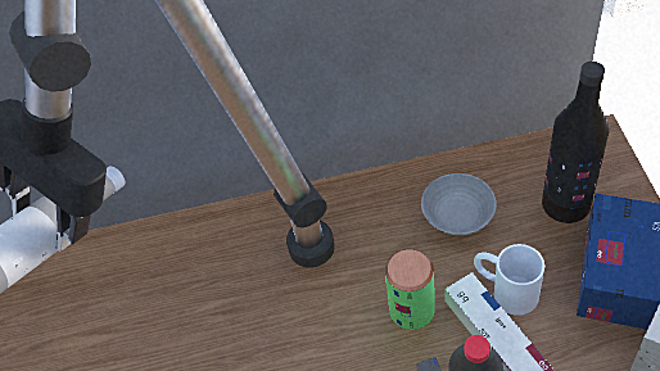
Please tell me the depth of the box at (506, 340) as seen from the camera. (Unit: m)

Estimated at 1.118 m.

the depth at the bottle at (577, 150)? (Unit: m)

1.121 m or so.

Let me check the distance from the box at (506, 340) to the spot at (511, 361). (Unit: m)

They're about 0.030 m apart.

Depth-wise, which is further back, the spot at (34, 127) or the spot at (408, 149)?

The spot at (408, 149) is further away.

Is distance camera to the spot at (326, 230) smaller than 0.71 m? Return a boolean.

false

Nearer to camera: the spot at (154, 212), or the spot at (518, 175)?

The spot at (518, 175) is closer.

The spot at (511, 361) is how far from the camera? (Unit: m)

Roughly 1.100 m from the viewpoint.

